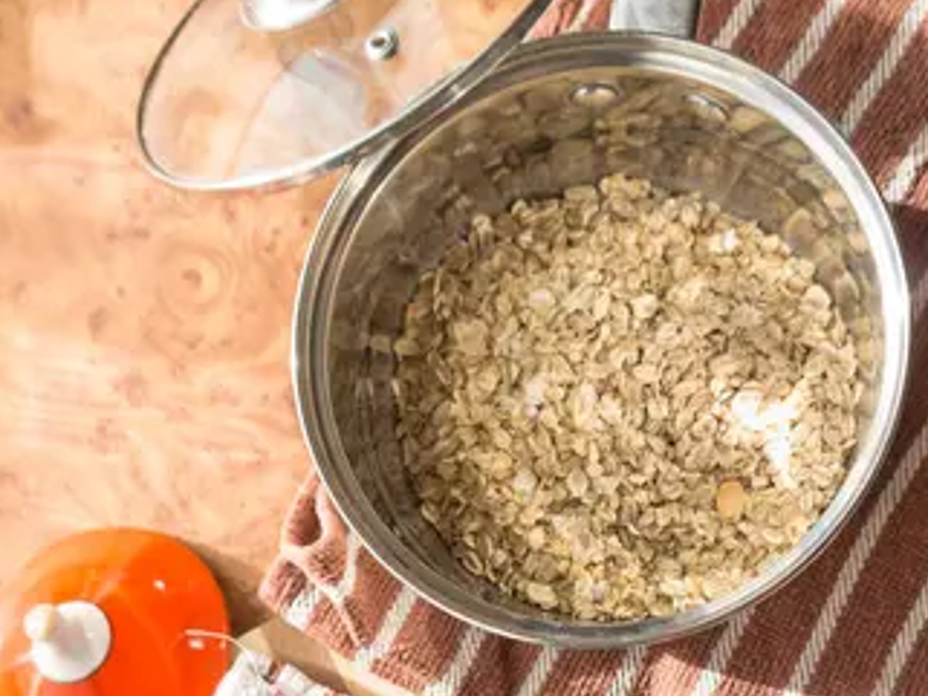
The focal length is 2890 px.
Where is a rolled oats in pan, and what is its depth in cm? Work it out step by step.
Position in the image: (625, 402)
Endpoints: (400, 397), (851, 408)
Size in the image = sqrt((851 - 400)^2 + (408 - 397)^2) = 451 px
Real size ≈ 14.2 cm
Distance = focal length * real size / size in the image = 2890 * 14.2 / 451 = 91.0 cm
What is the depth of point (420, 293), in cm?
92.5
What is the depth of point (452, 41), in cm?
81.9
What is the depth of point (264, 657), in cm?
94.3
